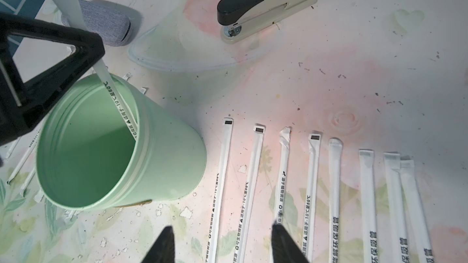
hand lined up w/ the stapler near <254, 8> to within 2 in? Reply YES or NO.

NO

How far are the pincers' tips from the mint-green storage cup?

7.7 in

how far is the stapler near <254, 8> in front of gripper along the direction its pointing

10.8 in

